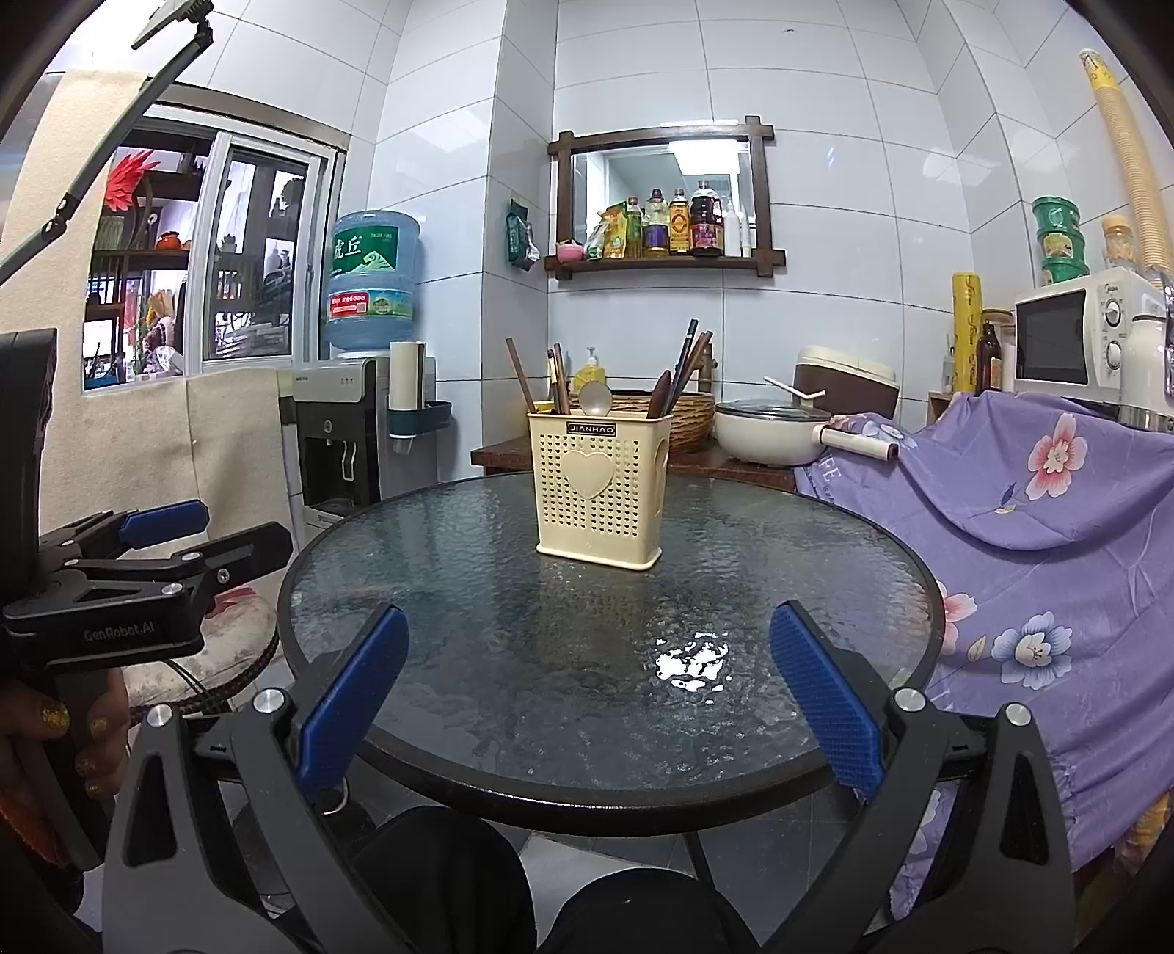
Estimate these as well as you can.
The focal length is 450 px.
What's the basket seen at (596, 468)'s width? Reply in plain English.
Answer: That'd be about 13.9 centimetres.
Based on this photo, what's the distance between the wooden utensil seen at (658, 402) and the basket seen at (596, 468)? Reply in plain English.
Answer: ~9.1 centimetres
